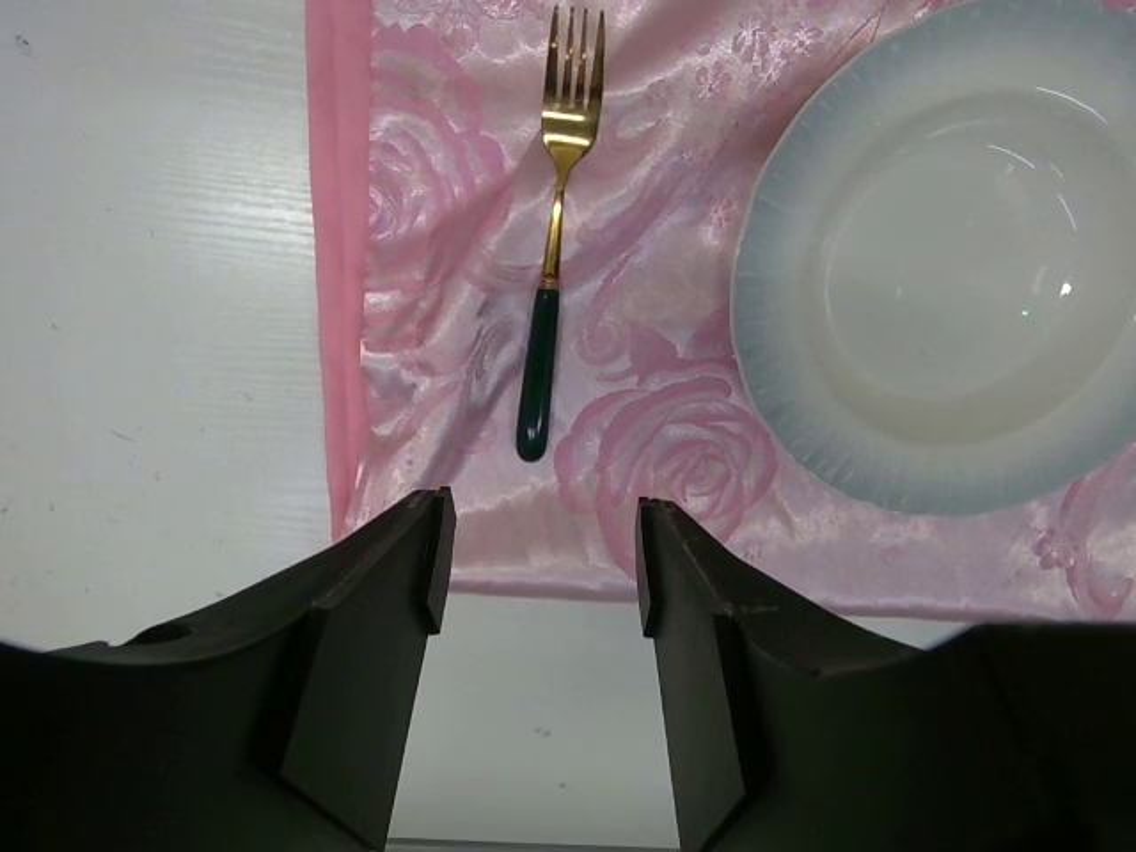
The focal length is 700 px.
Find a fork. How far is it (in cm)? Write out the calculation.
Pixel: (574, 93)
Edges: (536, 458), (577, 43)
Apparent span = √((577 - 536)² + (458 - 43)²) = 417 px
Physical span ≈ 18.0 cm
Distance from the camera = focal length · physical span / apparent span = 700 · 18.0 / 417 = 30.2 cm
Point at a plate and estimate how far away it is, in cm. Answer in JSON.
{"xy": [932, 309], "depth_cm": 31.6}
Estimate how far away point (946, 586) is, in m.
0.357
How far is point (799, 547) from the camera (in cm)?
35.0
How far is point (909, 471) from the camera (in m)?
0.311
